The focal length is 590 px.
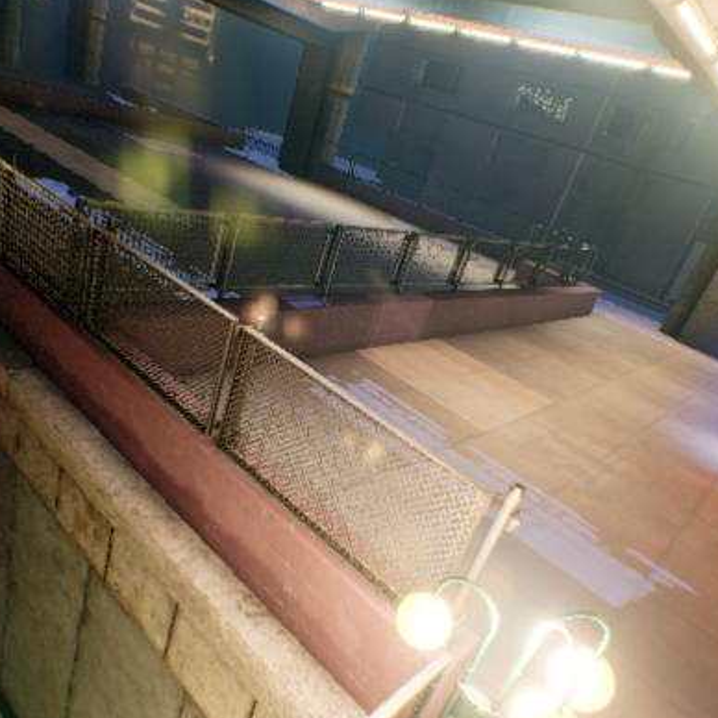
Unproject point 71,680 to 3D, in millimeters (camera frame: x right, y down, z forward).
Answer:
(-3794, 4232, 7353)

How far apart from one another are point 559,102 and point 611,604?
3512 centimetres

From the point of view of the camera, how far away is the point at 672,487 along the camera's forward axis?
399 inches

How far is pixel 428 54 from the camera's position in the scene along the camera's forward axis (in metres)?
39.9

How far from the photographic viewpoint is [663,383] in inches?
639

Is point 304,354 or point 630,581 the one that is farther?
point 304,354

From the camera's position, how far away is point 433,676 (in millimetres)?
3544

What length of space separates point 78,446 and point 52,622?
3213mm

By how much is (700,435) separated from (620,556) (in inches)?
270

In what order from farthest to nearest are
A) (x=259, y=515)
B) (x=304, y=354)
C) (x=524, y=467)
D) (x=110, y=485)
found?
(x=304, y=354) → (x=524, y=467) → (x=110, y=485) → (x=259, y=515)

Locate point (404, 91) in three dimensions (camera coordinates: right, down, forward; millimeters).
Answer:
(2921, -17889, 41264)

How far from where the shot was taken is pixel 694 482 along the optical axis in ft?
35.0

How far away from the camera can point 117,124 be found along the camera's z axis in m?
30.4

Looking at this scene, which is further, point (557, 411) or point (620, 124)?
point (620, 124)

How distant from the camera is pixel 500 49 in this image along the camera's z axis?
121ft

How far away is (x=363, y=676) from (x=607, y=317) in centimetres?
2086

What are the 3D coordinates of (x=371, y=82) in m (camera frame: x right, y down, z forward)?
(0.71, -19.27, 42.85)

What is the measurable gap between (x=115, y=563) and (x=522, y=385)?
8.94m

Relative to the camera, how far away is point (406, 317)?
1225 centimetres

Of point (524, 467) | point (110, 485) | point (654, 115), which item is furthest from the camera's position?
point (654, 115)

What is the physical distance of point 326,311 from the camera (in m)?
10.2

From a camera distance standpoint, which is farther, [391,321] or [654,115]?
[654,115]

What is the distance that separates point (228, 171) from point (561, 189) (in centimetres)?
1938
